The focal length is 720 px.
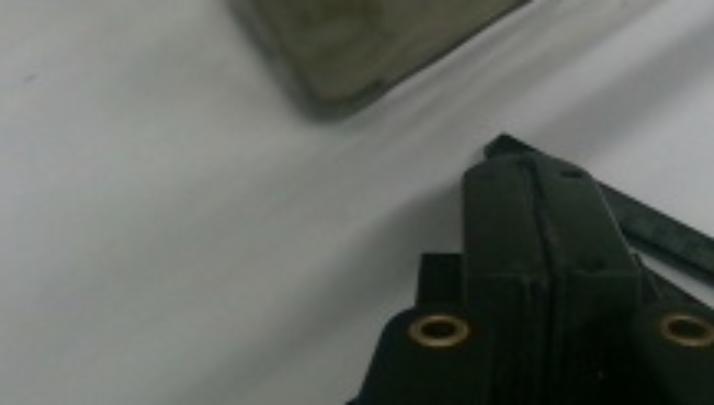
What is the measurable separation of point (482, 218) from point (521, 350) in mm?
17

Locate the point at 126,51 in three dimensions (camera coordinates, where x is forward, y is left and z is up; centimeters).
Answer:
(14.0, 4.3, 2.9)

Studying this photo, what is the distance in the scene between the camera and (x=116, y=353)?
0.12 m

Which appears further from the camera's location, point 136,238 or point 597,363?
point 136,238

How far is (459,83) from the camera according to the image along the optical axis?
124 millimetres

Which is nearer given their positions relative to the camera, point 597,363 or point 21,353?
point 597,363

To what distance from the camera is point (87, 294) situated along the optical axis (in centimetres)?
12.5

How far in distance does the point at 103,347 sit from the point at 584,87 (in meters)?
0.09

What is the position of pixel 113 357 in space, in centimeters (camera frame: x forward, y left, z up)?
(12.1, 3.8, -2.4)

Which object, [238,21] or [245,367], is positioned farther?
[238,21]

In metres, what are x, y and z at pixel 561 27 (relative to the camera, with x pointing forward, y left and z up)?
(0.123, -0.037, 0.031)

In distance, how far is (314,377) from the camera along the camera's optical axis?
11.3 centimetres

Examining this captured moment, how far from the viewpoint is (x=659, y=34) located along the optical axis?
119 millimetres

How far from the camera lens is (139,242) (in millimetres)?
126

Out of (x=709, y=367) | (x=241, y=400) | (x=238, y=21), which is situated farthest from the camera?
(x=238, y=21)

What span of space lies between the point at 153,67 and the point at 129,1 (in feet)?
0.05

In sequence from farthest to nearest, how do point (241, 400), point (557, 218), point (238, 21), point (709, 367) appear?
point (238, 21), point (241, 400), point (557, 218), point (709, 367)

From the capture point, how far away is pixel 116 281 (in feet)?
0.41

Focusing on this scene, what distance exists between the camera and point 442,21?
4.46 inches

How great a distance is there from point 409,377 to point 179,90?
88mm

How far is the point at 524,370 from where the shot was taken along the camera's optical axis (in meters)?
0.07

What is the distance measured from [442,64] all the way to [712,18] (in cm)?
4.9

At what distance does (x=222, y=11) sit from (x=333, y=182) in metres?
0.04
